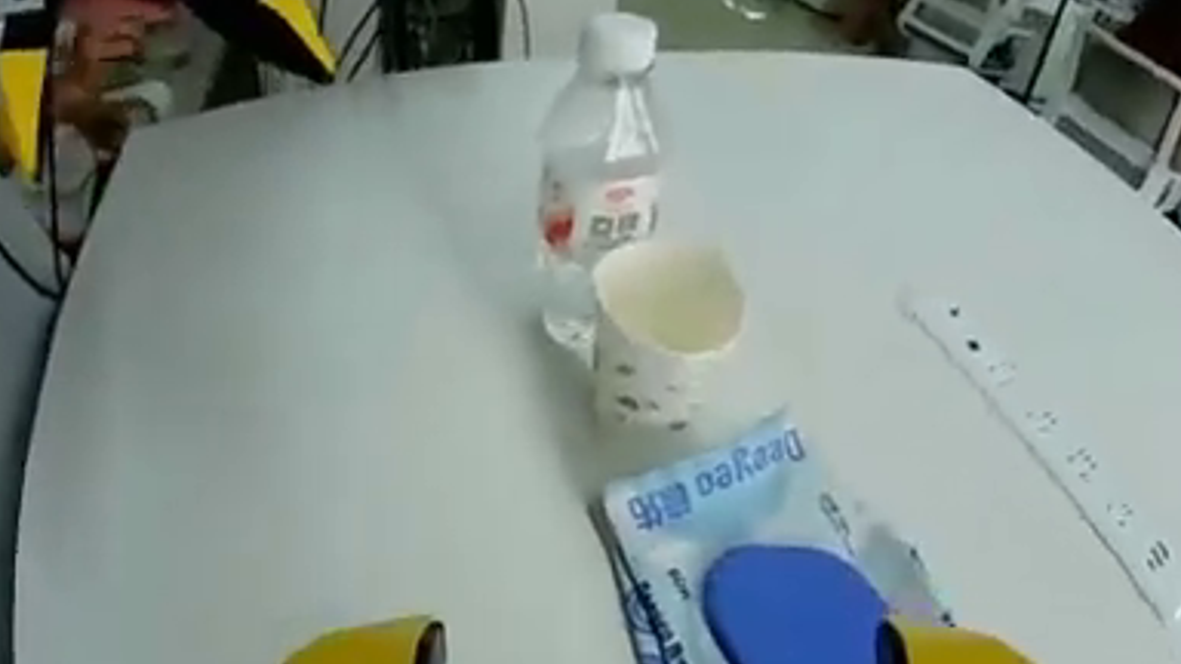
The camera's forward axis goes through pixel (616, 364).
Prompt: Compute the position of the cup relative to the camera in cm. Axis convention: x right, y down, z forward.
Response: (0.9, -1.6, 28.6)

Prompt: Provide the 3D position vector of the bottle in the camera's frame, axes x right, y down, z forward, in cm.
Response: (-2.0, -8.3, 27.5)

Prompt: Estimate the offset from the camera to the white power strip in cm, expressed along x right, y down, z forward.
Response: (30.5, 13.0, 30.5)

